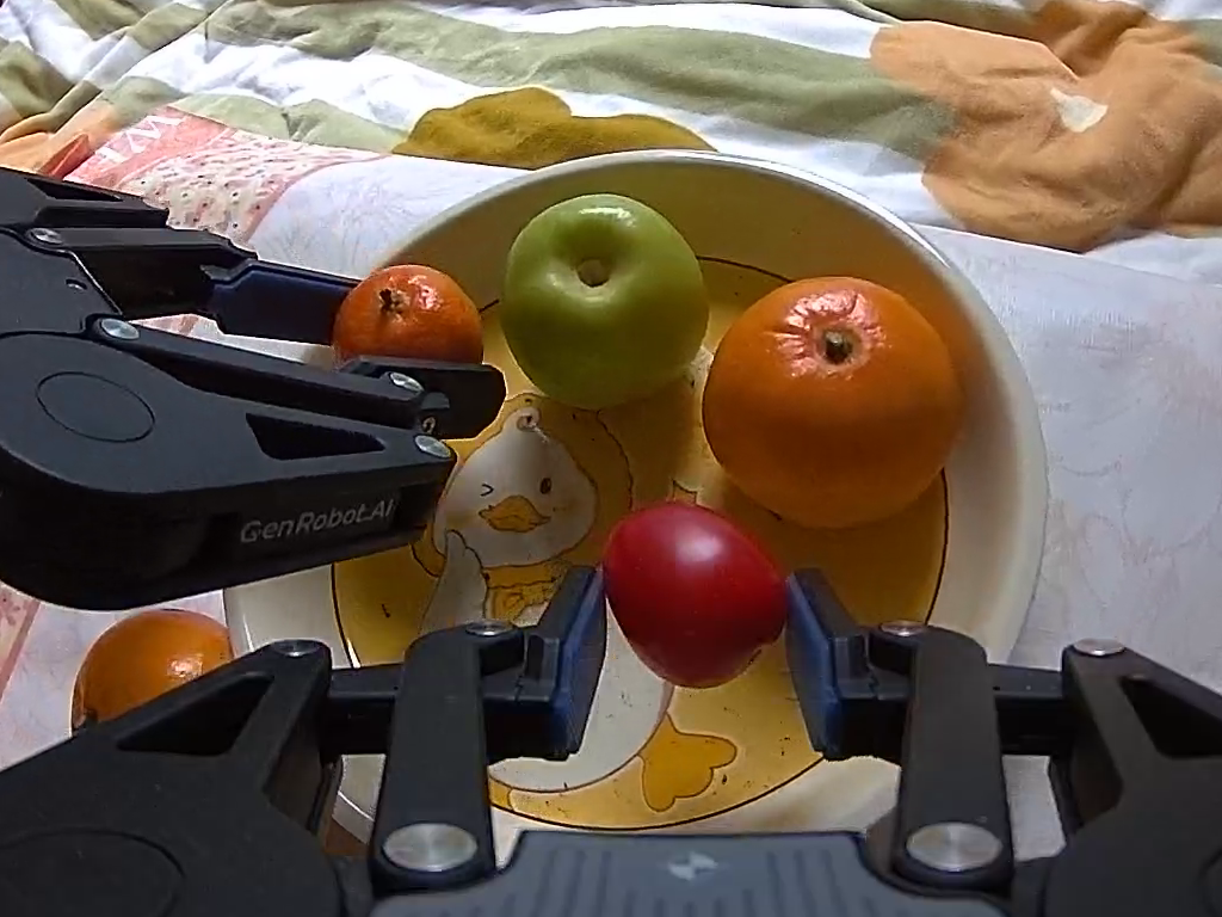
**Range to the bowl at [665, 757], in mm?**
About 187 millimetres.

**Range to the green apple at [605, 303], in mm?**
About 205 millimetres.

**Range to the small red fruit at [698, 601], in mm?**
About 132 millimetres.

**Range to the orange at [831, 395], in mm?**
About 182 millimetres.

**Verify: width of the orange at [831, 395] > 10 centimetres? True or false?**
False.

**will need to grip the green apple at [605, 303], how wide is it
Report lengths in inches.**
About 2.0 inches.

